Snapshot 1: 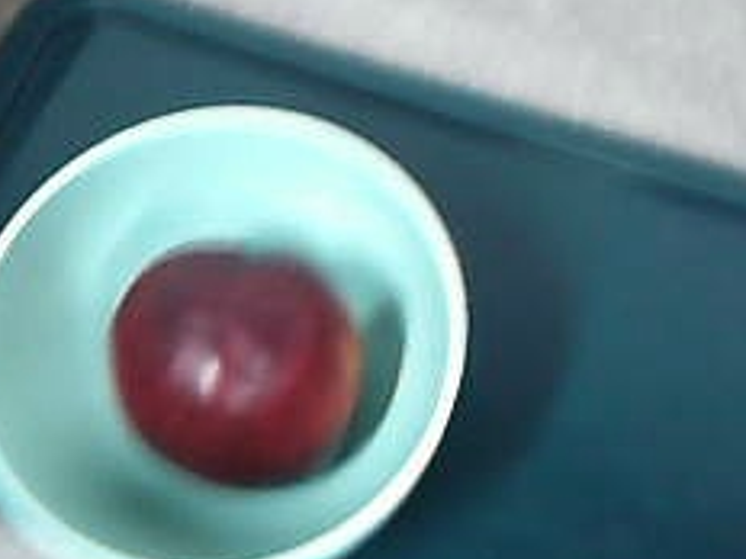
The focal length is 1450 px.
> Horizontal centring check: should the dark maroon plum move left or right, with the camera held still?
right
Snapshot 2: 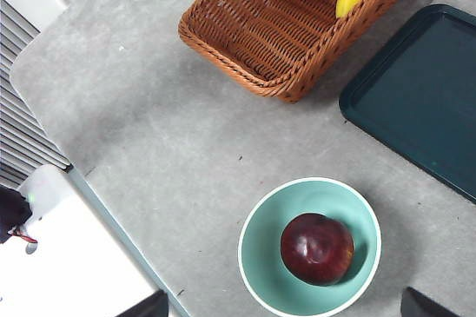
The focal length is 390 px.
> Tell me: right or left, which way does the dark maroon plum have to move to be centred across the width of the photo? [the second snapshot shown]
left
